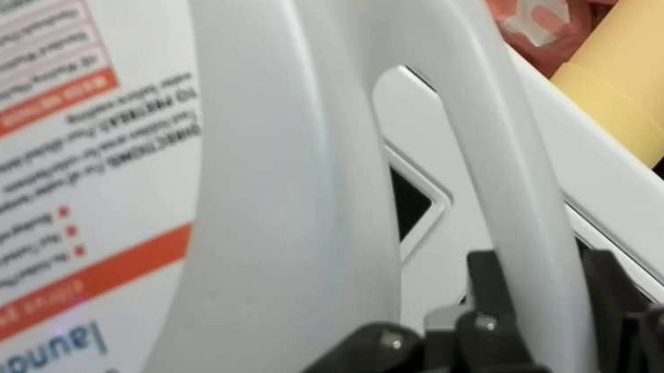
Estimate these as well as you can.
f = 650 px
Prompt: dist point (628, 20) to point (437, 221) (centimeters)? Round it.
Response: Approx. 24 centimeters.

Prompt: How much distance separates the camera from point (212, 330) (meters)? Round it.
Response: Approx. 0.16 meters.

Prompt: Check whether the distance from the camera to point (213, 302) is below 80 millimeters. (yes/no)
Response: No.

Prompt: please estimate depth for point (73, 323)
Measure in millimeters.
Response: Approx. 168 millimeters.

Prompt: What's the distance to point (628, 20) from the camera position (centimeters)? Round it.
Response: Approx. 41 centimeters.

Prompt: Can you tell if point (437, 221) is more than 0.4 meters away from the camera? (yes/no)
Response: No.

